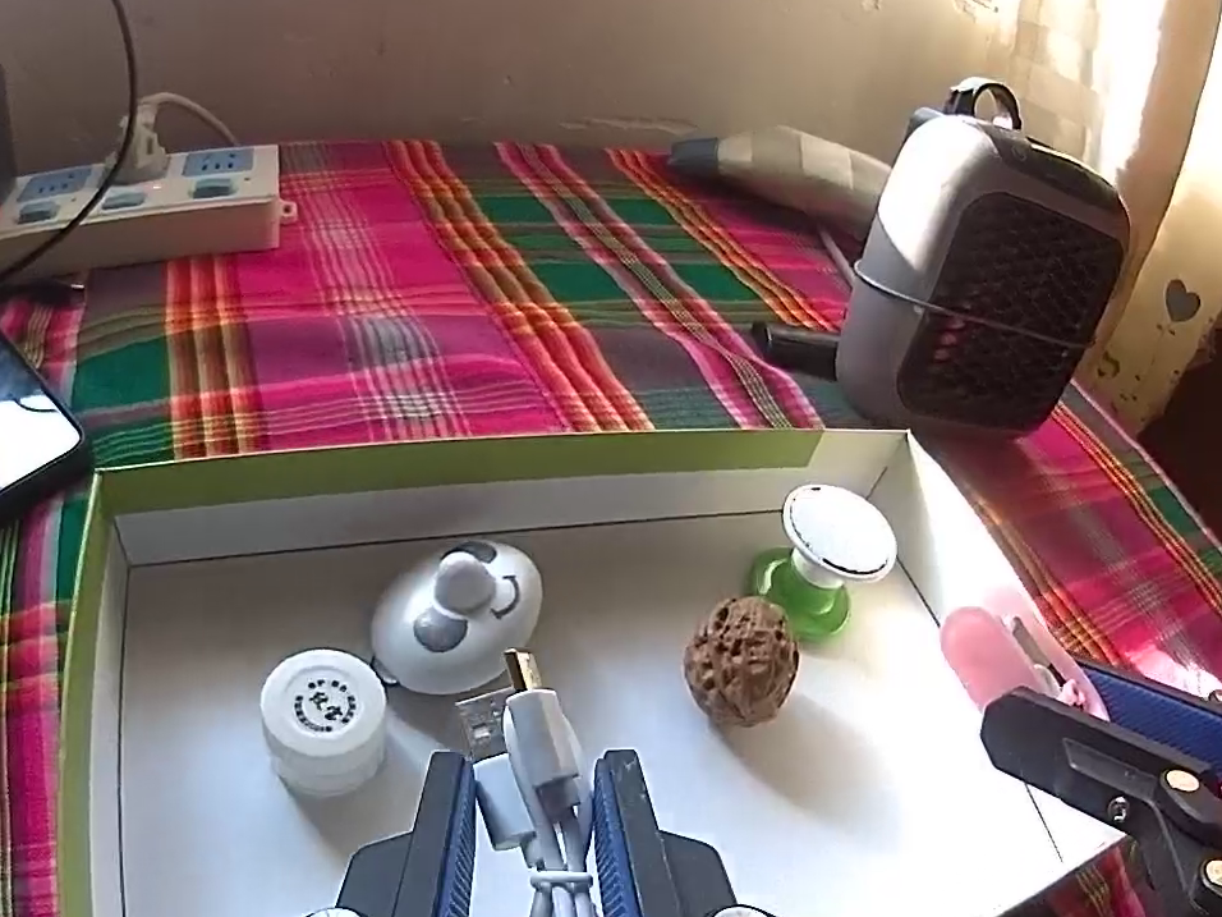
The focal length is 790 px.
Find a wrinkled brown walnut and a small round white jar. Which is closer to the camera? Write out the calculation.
Wrinkled brown walnut: at (744, 660), depth ≈ 17.8 cm
Small round white jar: at (325, 724), depth ≈ 15.5 cm
Depths: 15.5 < 17.8
Answer: small round white jar
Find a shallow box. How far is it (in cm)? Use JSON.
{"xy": [92, 730], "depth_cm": 14.1}
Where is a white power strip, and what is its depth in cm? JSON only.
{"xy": [40, 223], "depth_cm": 26.6}
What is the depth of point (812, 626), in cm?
21.4
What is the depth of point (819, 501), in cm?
20.7
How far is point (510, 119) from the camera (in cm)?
46.2
